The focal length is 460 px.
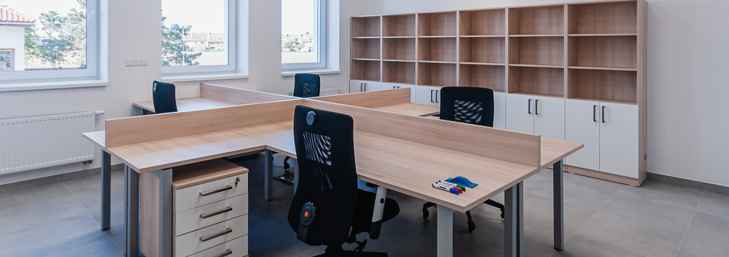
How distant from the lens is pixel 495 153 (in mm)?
2492

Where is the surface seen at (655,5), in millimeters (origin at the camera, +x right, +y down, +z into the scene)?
(2690, -1141, 4270)

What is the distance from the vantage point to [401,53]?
6.73m

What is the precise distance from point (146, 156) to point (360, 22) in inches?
196

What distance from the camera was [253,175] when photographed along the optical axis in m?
4.57

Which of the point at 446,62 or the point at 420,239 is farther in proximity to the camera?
the point at 446,62

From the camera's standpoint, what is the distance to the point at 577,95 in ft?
16.0

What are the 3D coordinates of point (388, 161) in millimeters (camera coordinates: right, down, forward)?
(127, 174, 2441)

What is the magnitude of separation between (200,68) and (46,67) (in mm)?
1560

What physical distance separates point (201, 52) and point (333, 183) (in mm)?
4017

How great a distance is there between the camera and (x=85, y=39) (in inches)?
182

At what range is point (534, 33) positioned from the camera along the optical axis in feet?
17.2

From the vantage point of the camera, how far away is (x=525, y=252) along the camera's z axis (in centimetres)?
285

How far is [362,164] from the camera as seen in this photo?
2375mm

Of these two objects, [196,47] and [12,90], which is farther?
[196,47]

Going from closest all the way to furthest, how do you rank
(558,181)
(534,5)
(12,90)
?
(558,181) → (12,90) → (534,5)

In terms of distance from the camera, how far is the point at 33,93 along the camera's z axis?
4121mm

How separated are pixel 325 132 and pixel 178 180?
91 centimetres

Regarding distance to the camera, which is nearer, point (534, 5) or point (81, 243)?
point (81, 243)

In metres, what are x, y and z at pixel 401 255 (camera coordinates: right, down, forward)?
(0.22, 0.77, 2.81)

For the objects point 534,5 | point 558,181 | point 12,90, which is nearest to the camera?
point 558,181

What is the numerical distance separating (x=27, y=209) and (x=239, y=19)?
3113 mm

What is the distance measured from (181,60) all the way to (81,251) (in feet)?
9.85
